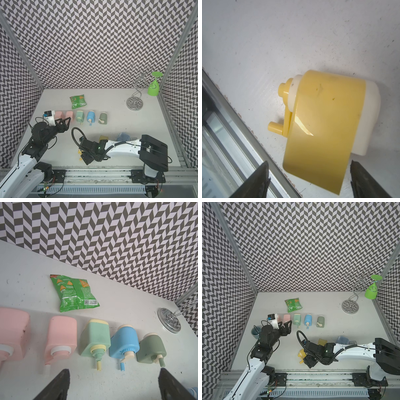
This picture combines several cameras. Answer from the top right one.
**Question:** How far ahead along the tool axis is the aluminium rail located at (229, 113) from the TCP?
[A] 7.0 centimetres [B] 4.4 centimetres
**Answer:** A

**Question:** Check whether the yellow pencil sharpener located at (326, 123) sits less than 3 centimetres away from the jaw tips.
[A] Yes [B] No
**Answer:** B

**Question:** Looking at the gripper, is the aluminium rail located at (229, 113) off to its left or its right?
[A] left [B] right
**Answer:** A

